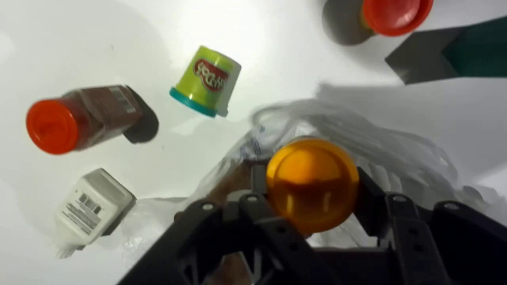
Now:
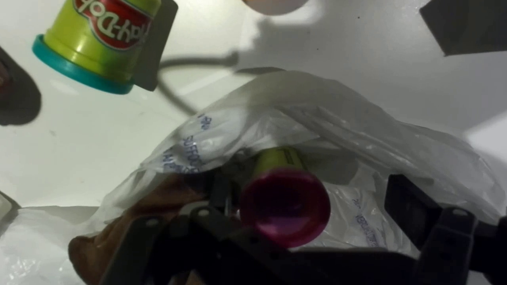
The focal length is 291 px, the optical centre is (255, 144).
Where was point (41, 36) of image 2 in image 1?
[173, 87]
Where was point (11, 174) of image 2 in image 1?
[133, 175]
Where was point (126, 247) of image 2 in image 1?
on the gripper
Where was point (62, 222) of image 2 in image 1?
[162, 208]
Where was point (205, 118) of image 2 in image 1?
[261, 127]
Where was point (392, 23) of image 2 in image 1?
[369, 68]
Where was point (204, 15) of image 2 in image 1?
[256, 71]
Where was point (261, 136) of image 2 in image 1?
[293, 137]
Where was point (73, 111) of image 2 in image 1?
[176, 132]
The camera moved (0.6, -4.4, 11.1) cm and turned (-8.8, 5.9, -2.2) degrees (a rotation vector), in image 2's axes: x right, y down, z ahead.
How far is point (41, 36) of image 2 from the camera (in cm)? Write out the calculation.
Match in image 1: (173, 87)
Lens distortion: small
Without the rotation = (173, 87) rotated by (8.8, -5.9, 2.2) degrees = (138, 32)
Shift in x = 138 − 41 = 97 px
Pixels from centre = 138 − 255 = -117 px
Depth = (focal length × move right − pixels from centre × move ahead) / shift = (291 × 0.6 − (-117) × 11.1) / 97 = (174.6 − (-1298.7)) / 97 = 1473.3 / 97 = 15.2 cm
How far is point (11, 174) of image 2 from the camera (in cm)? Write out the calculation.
Match in image 1: (133, 175)
Lens distortion: small
Without the rotation = (133, 175) rotated by (8.8, -5.9, 2.2) degrees = (96, 125)
Shift in x = 96 − 11 = 85 px
Pixels from centre = 96 − 255 = -159 px
Depth = (focal length × move right − pixels from centre × move ahead) / shift = (291 × 0.6 − (-159) × 11.1) / 85 = (174.6 − (-1764.9)) / 85 = 1939.5 / 85 = 22.8 cm
